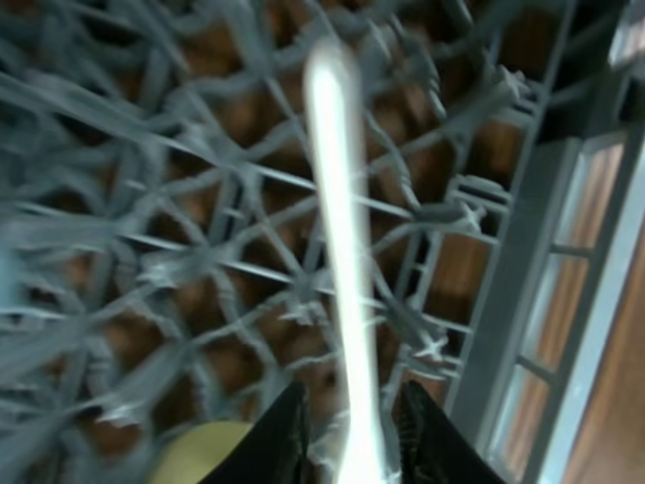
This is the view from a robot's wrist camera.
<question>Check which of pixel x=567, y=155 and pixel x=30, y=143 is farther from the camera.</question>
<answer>Pixel x=30, y=143</answer>
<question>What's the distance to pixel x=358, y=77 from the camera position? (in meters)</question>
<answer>About 0.230 meters</answer>
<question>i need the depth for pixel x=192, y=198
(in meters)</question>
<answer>About 0.236 meters</answer>
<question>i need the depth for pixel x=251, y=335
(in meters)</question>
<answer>About 0.248 meters</answer>
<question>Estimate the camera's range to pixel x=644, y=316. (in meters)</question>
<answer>About 0.244 meters</answer>
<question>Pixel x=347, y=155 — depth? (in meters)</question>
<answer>About 0.232 meters</answer>
